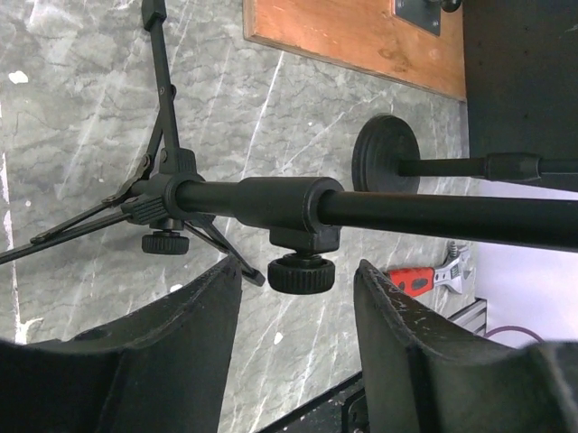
**Question:** What is the distance between the camera and the spot at pixel 122,341, in inches?
**Answer:** roughly 2.8 inches

**Question:** Work out how far the spot at pixel 358,254 is from the spot at pixel 429,283. In inches, please.
**Answer:** roughly 5.4 inches

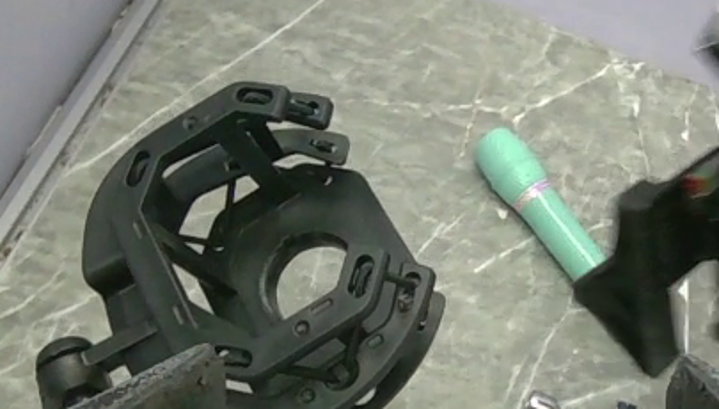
**Question:** What is the distance between the camera and the spot at pixel 213,361, in inches?
**Answer:** roughly 5.7 inches

**Question:** Work out how far the spot at pixel 460,59 is from the spot at pixel 213,361. In inches, please.
**Answer:** roughly 25.3 inches

